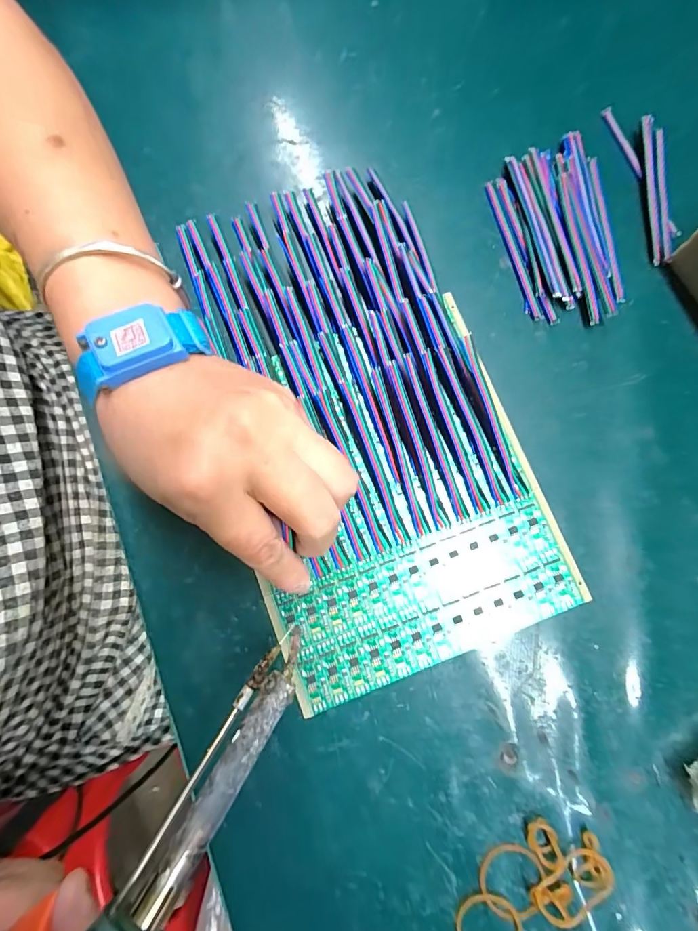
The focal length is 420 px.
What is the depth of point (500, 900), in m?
0.201
